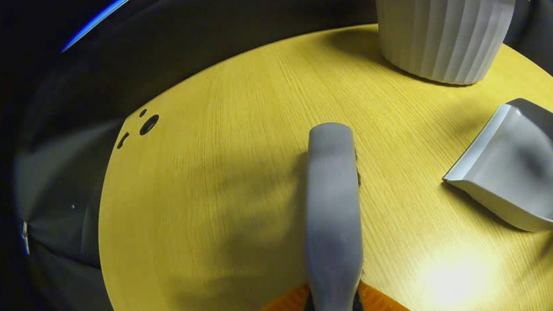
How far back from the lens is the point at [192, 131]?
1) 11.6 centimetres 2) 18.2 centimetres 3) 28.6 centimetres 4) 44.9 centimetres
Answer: 3
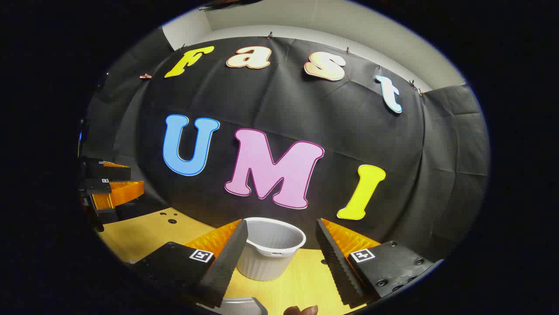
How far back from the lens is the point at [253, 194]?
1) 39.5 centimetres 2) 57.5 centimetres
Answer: 2
